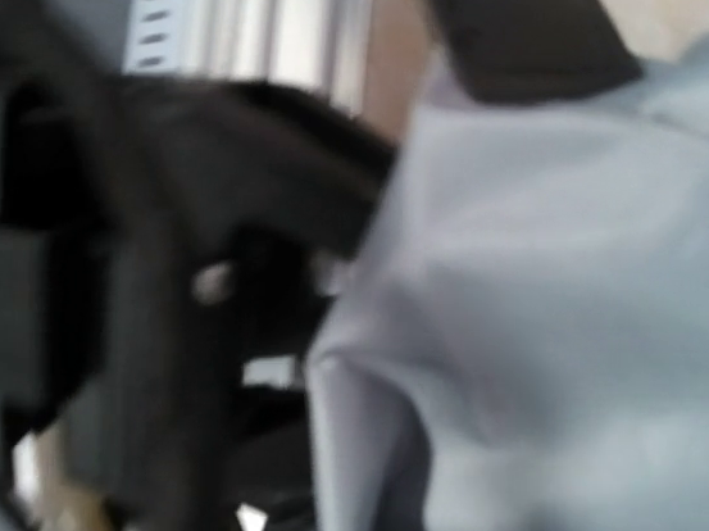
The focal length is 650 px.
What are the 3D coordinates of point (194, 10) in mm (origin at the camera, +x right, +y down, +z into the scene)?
(-69, -110, 267)

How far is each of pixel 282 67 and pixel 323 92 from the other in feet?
0.077

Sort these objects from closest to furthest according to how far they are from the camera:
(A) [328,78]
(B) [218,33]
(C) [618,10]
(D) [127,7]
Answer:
(C) [618,10], (A) [328,78], (B) [218,33], (D) [127,7]

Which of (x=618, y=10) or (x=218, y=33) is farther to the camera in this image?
(x=218, y=33)

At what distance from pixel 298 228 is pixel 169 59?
213 millimetres

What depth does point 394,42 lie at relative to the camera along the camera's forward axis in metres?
0.219

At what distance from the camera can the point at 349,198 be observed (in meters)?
0.092

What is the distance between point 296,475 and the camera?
0.362 feet

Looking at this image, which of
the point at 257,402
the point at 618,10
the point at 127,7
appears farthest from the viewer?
the point at 127,7

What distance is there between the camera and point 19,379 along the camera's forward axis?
8.3cm

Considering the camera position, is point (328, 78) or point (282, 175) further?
point (328, 78)

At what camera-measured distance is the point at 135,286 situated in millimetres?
88

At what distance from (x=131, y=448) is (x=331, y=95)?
0.166 meters

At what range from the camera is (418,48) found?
0.214 m

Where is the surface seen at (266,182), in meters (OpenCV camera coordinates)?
(-0.012, -0.011, 0.089)

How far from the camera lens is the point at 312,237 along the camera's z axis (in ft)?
0.305

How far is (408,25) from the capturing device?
0.710 ft

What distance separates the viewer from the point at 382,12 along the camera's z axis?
0.222 meters

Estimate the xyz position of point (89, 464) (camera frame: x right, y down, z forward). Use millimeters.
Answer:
(-42, 32, 98)

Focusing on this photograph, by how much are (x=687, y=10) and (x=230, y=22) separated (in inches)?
6.84

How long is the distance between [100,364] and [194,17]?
0.216 meters

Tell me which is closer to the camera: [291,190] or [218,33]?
[291,190]
